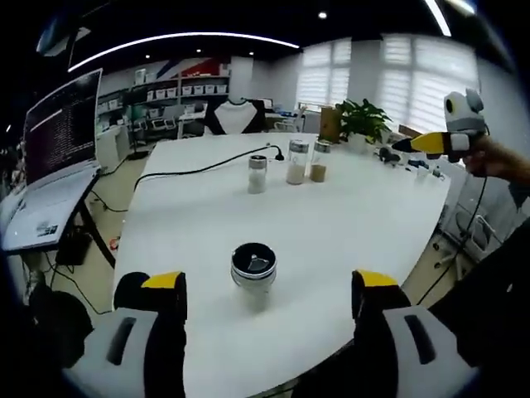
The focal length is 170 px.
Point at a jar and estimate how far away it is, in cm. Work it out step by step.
Pixel: (257, 161)
Edge pixels: (256, 193), (258, 155)
Apparent size = sqrt((258 - 256)^2 + (193 - 155)^2) = 38 px
Real size: about 9.6 cm
Depth = focal length * real size / apparent size = 170 * 9.6 / 38 = 42.9 cm
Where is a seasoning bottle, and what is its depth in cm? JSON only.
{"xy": [299, 148], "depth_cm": 46.0}
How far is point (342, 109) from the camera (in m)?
0.99
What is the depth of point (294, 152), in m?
0.47
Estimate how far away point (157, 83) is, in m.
3.29
